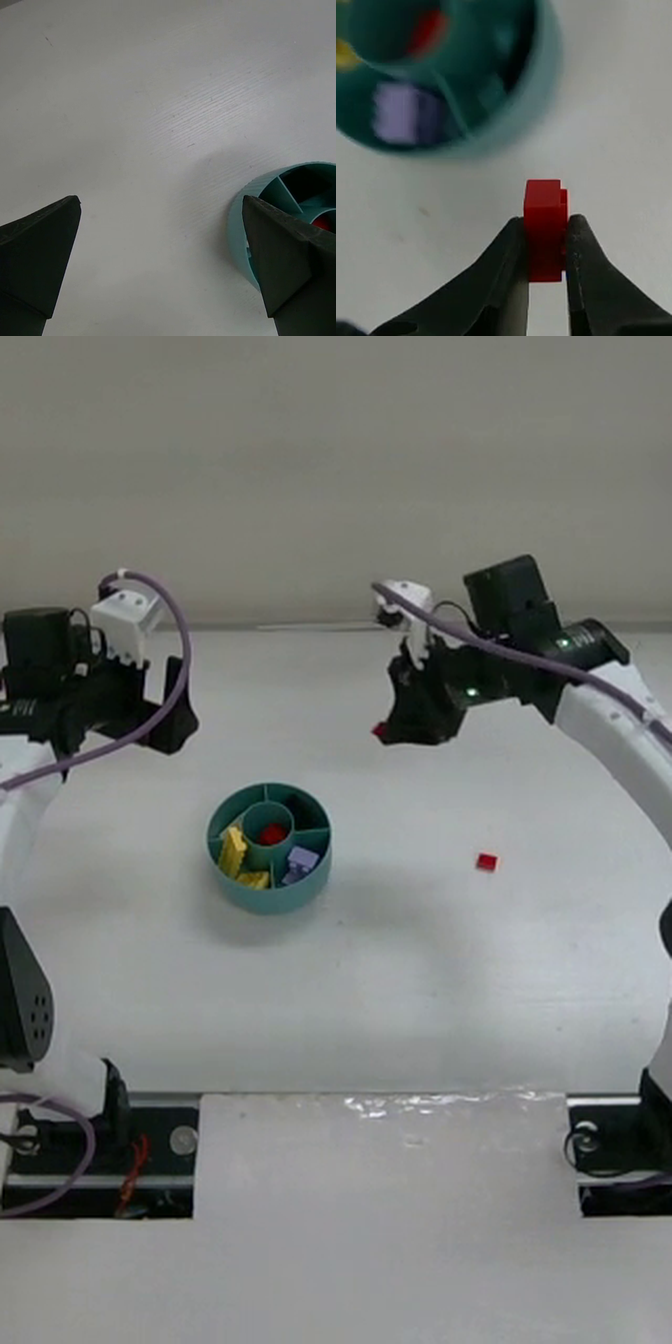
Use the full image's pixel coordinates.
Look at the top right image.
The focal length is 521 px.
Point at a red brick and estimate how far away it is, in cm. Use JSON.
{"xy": [545, 226], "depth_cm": 13.9}
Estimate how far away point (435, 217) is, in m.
0.377
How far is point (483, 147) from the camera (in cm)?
33.7
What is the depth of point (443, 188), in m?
0.377
